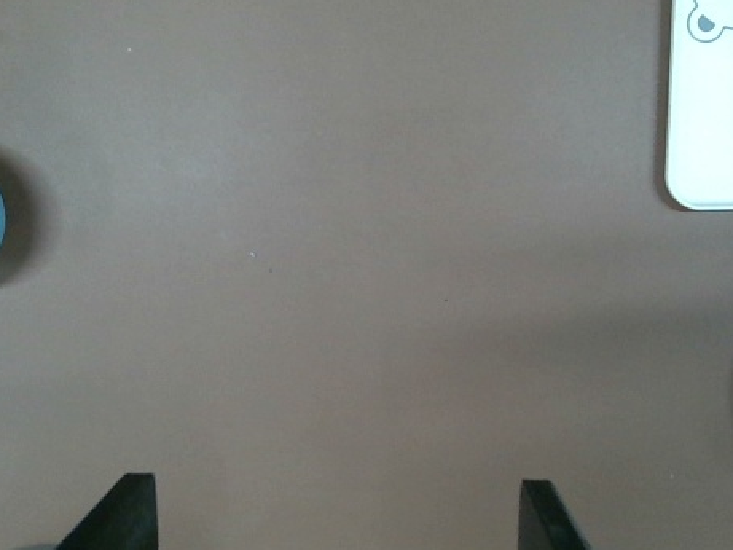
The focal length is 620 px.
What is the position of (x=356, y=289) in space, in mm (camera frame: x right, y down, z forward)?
(-10, 14, 593)

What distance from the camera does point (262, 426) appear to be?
60.9 centimetres

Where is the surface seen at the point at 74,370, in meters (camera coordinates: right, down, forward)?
(-0.284, 0.093, 0.602)

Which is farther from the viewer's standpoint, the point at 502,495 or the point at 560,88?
the point at 502,495

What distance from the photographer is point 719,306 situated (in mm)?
598

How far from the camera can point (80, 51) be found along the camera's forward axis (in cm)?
56.7

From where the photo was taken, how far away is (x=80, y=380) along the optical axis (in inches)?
23.75

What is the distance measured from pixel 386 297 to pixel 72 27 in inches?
14.92

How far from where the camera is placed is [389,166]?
1.901 ft

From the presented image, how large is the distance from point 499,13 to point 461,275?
0.243 metres

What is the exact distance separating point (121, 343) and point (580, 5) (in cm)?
53.6

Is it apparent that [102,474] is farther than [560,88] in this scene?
Yes

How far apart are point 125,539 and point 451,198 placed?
1.598 feet

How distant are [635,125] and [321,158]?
0.974 feet

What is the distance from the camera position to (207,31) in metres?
0.564

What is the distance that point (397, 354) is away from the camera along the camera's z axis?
601 mm

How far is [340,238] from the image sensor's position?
1.927 feet

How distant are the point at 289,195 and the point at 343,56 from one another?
0.447 ft

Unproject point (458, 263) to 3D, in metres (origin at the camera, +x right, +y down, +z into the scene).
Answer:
(0.088, -0.011, 0.591)

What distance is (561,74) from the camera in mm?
570
